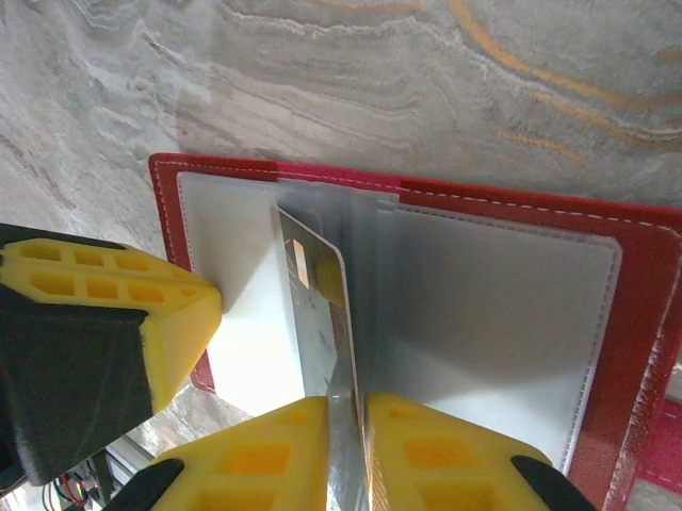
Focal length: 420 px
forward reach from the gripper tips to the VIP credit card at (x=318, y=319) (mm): 27
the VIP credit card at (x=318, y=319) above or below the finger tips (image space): above
